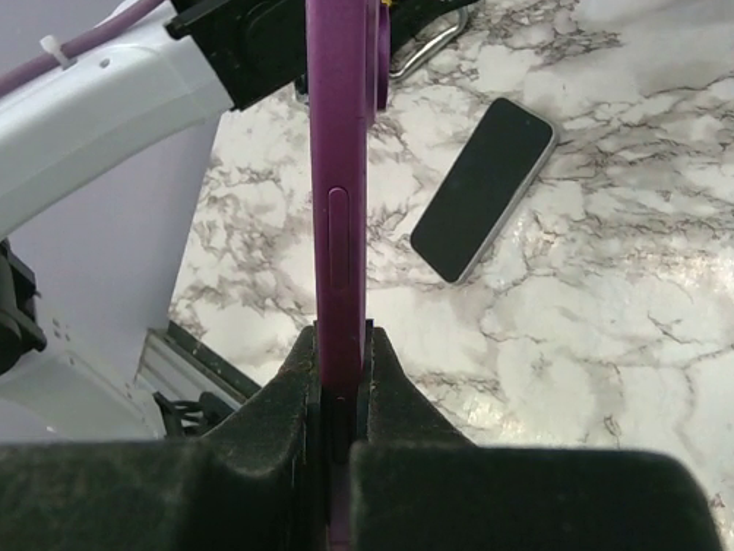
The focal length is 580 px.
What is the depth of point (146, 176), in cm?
77.5
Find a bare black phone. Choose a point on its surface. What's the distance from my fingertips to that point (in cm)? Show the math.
Where the fingertips would meet: at (348, 340), depth ≈ 14.9 cm
Bare black phone: at (512, 141), depth ≈ 44.2 cm
Ahead = object depth - fingertip depth = 44.2 - 14.9 = 29.3 cm
Right of the fingertips ≈ 11.4 cm
Down from the fingertips ≈ -11.5 cm
Distance = √(ahead² + right² + down²) = √(29.3² + 11.4² + (-11.5)²) = 33.5 cm
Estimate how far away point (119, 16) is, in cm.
28.2
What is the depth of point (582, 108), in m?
0.416
